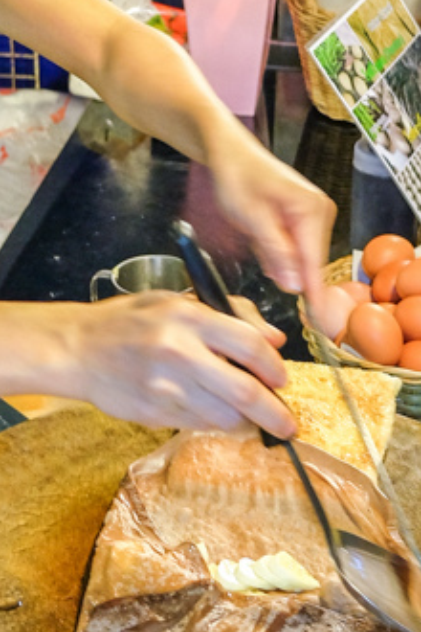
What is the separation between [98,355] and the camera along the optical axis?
883 millimetres

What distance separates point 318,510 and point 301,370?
1.15 feet

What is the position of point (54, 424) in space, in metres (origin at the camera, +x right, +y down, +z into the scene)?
(-0.17, 0.11, 1.32)

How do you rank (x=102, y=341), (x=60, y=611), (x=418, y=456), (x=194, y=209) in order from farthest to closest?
(x=194, y=209) > (x=418, y=456) > (x=60, y=611) > (x=102, y=341)

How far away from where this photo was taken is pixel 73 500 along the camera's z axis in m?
1.22

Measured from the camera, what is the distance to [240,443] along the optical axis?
1.21 m

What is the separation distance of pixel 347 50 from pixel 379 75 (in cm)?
6

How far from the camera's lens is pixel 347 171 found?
218 centimetres

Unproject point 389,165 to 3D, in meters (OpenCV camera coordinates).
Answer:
(0.26, -0.21, 1.75)

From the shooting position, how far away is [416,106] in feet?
6.11

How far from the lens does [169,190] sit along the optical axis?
212 cm

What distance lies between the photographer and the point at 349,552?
105cm

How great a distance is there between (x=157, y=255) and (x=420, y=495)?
2.05 ft

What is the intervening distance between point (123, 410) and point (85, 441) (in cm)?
42

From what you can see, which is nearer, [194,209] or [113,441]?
[113,441]

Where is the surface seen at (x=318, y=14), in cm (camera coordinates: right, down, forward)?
(20, -56, 227)

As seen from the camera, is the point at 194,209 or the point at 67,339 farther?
the point at 194,209

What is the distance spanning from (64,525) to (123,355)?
370 mm

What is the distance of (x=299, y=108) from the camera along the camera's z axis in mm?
2466

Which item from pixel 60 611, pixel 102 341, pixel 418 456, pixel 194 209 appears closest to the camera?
pixel 102 341

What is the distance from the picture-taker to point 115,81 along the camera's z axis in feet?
4.72

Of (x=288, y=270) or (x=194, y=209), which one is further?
(x=194, y=209)

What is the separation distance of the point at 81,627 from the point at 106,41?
721 millimetres
